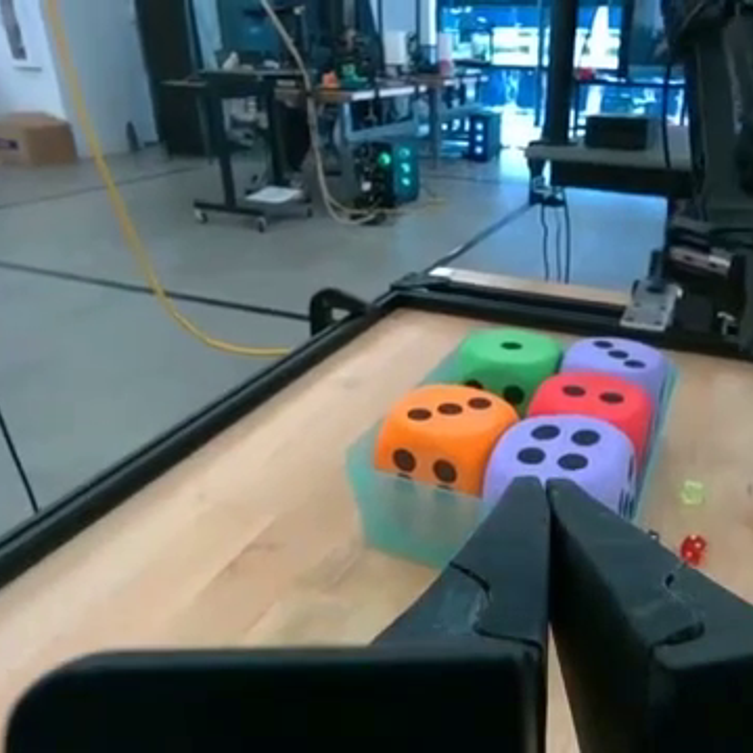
Of the two ends of the x-interval covering the dice @ (448, 419) and the purple die @ (574, 448), which, left or right, is set by the dice @ (448, 419)?
Answer: left
Which side of the red die @ (580, 394) would you tap to send it away from the middle of the picture, right or left?
Answer: left
Counting pixel columns from the left edge, does the purple die @ (574, 448) come after the middle column?
Answer: yes
Working leftmost-first in the camera view, which should be grasped before the other, the dice @ (448, 419) or the red die @ (580, 394)?
Answer: the dice
